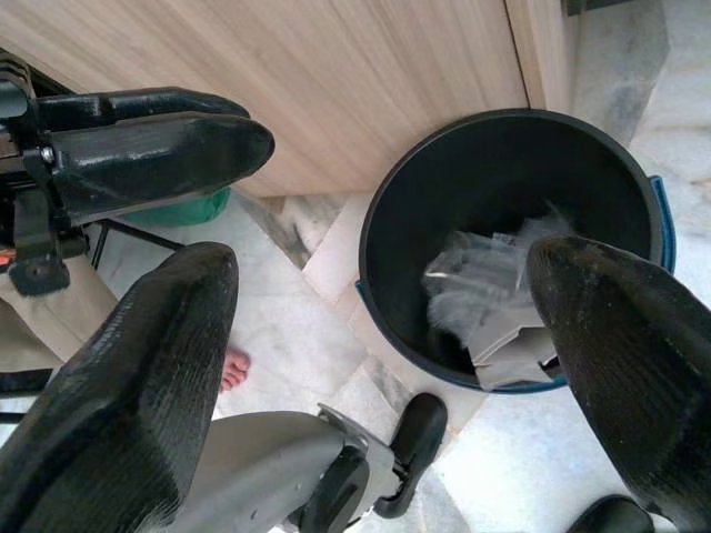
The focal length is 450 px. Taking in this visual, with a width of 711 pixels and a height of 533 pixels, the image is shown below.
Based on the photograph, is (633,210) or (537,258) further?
(633,210)

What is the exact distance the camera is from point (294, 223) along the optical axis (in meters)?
0.984

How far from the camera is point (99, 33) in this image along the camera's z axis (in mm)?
421

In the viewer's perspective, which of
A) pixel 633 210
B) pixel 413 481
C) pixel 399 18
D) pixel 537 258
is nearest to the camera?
pixel 537 258

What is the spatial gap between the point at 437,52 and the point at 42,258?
34.0 cm

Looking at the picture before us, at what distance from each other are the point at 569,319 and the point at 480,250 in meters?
0.516

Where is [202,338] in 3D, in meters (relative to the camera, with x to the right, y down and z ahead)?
(-0.025, 0.012, 0.073)

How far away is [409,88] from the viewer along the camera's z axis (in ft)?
1.401

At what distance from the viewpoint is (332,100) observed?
0.468 m

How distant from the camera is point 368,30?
36.1 centimetres

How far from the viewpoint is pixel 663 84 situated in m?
0.676

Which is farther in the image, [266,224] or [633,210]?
[266,224]

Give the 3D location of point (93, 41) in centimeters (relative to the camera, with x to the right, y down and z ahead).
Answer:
(-25.4, -21.5, 43.4)

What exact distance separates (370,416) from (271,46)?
579 mm

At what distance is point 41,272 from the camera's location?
128 millimetres

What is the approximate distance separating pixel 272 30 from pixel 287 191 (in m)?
0.381

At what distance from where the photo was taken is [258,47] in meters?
0.405

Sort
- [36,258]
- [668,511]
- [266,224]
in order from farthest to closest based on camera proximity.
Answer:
[266,224]
[36,258]
[668,511]

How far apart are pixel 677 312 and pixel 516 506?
0.663 m

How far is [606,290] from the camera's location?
7.3cm

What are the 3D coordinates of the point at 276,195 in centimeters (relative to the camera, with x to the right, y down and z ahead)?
(-13.7, -11.5, 78.0)

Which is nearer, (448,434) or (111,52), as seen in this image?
(111,52)

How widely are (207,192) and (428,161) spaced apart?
0.364m
